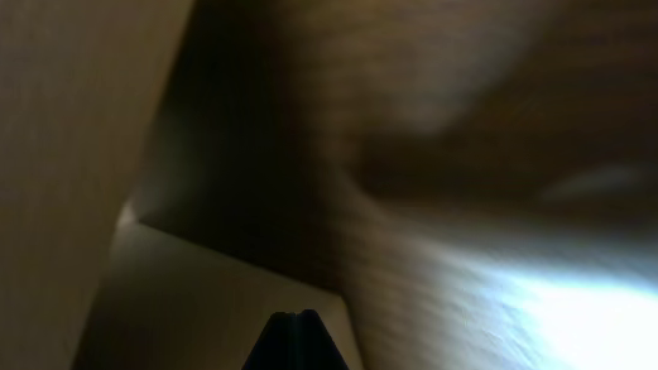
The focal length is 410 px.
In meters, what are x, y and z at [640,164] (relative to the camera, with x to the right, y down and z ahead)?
(0.047, -0.003, 0.065)

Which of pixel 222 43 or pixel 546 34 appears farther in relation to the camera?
pixel 222 43

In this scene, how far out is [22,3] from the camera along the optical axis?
0.200 ft

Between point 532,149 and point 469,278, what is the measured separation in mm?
35

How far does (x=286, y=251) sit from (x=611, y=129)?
105 mm

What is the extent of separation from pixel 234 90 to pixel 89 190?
6.8cm

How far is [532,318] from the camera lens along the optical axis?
0.09 m

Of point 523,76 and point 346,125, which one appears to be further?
point 346,125

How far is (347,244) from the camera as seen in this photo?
12.1cm

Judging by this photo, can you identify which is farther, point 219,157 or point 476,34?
point 219,157

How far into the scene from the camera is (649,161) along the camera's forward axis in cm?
6.4

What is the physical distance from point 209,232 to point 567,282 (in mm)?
148

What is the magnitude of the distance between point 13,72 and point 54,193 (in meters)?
0.02

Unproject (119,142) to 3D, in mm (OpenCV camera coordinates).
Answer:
(-38, -8, 72)

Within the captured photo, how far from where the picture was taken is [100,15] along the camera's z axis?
0.224 feet

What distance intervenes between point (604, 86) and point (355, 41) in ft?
0.15

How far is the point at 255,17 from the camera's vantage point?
0.11m

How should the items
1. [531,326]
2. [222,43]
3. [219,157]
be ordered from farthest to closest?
[219,157]
[222,43]
[531,326]

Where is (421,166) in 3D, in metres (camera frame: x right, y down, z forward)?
(0.020, -0.004, 0.092)

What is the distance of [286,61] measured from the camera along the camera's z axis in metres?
0.11

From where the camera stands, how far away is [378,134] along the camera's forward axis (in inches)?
3.80

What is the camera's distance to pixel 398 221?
0.10 metres

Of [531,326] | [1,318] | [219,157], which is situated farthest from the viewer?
[219,157]
